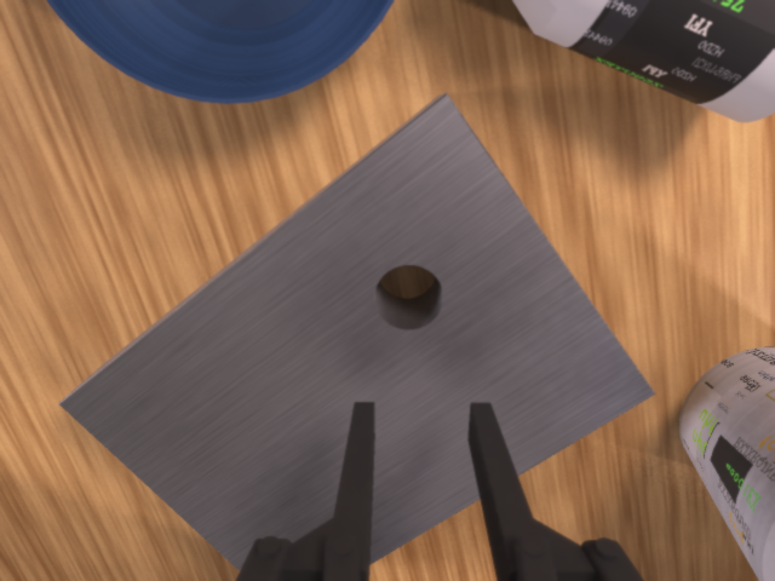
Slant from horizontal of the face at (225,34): 32 deg
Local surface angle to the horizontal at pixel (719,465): 82 deg
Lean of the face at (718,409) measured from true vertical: 8 deg
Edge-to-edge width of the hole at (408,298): 0.022 m
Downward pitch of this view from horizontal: 71 deg
